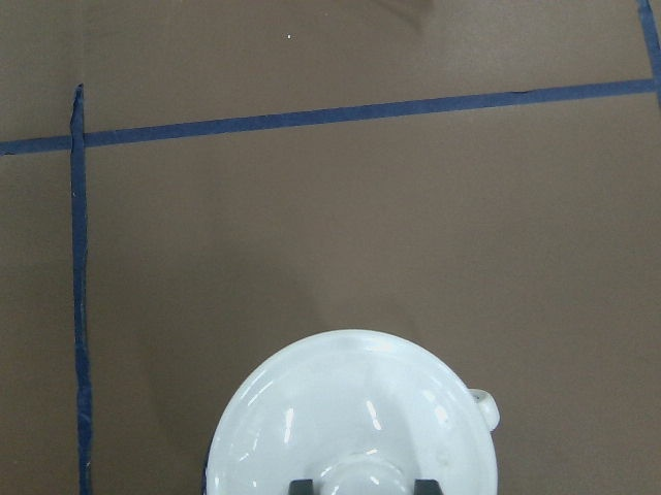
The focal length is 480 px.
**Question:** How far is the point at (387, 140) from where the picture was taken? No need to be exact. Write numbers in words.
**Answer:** thirty-two centimetres

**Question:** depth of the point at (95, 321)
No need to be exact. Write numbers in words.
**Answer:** thirty-one centimetres

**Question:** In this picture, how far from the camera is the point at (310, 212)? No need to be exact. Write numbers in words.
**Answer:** thirty-two centimetres

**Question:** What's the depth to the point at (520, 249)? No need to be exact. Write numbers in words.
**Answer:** thirty-one centimetres

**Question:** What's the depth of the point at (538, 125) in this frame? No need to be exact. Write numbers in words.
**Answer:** thirty-two centimetres

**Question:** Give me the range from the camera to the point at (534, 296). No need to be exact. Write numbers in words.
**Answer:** thirty-one centimetres

